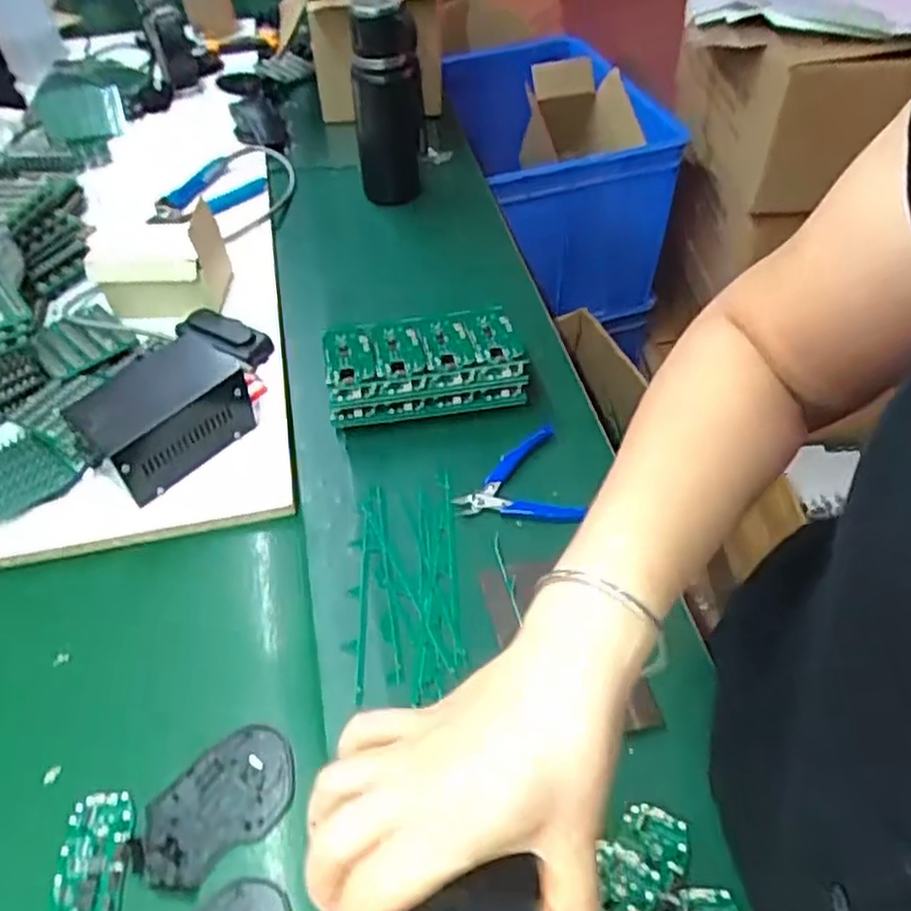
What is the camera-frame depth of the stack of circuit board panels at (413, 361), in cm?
74.6
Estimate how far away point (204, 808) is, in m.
0.506
